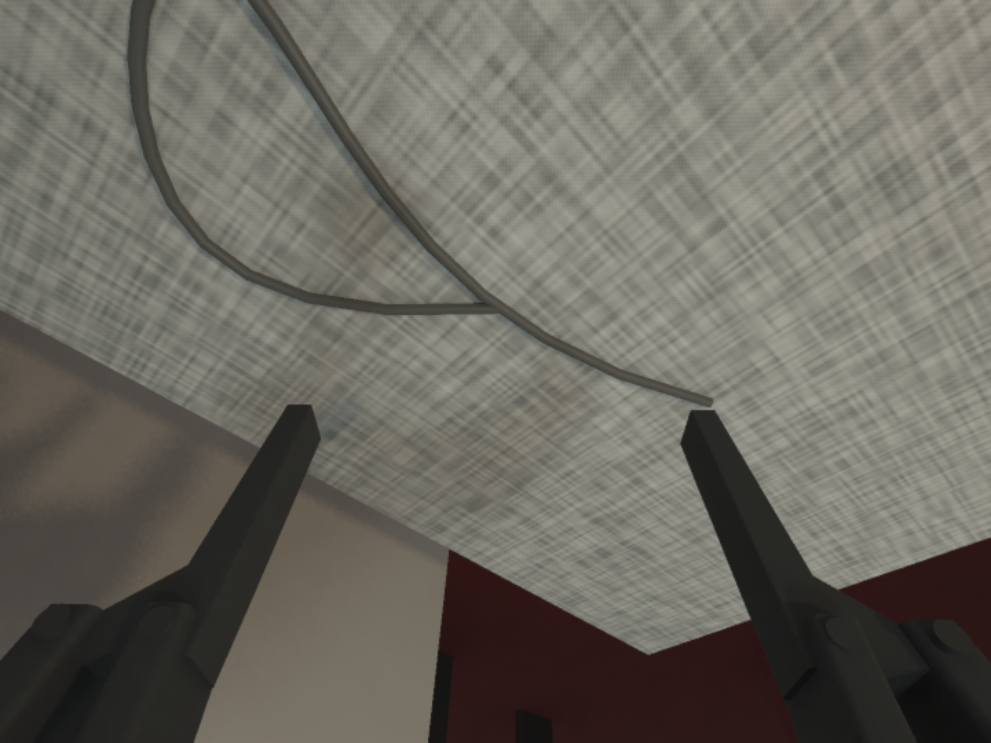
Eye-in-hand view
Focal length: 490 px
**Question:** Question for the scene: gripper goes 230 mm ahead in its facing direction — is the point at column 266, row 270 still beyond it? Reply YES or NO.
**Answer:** NO

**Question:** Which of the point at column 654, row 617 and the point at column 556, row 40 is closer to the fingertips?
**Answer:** point at column 556, row 40

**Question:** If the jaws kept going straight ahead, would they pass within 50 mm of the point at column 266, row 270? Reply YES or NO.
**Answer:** NO

